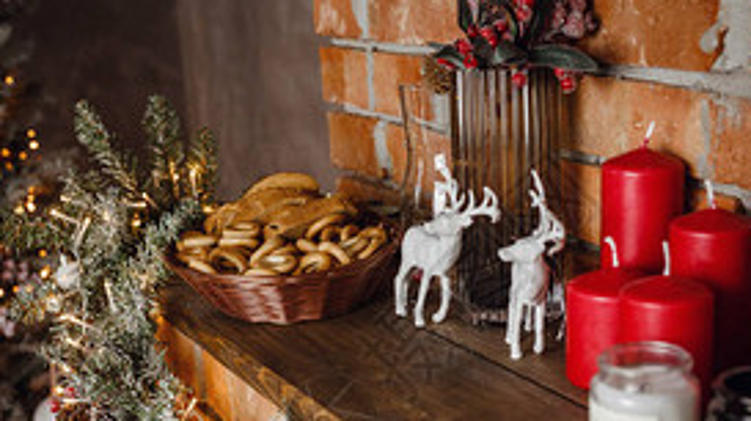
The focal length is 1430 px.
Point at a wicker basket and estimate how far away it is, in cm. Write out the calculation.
Pixel: (292, 290)
Edge pixels: (182, 279), (386, 282)
Span in pixels = √((386 − 182)² + (282 − 279)²) = 204 px
Real span ≈ 15.1 cm
Distance = focal length × real span / span in pixels = 1430 × 15.1 / 204 = 105.8 cm
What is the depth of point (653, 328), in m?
0.856
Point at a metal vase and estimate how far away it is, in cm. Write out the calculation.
Pixel: (504, 169)
Edge pixels: (480, 323), (510, 70)
Span in pixels = √((510 − 480)² + (323 − 70)²) = 255 px
Real span ≈ 17.7 cm
Distance = focal length × real span / span in pixels = 1430 × 17.7 / 255 = 99.3 cm
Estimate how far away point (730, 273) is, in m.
0.896
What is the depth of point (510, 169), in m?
1.000
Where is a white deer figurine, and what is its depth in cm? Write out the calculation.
Pixel: (532, 273)
Edge pixels: (518, 359), (540, 177)
Span in pixels = √((540 − 518)² + (359 − 177)²) = 183 px
Real span ≈ 12.2 cm
Distance = focal length × real span / span in pixels = 1430 × 12.2 / 183 = 95.3 cm
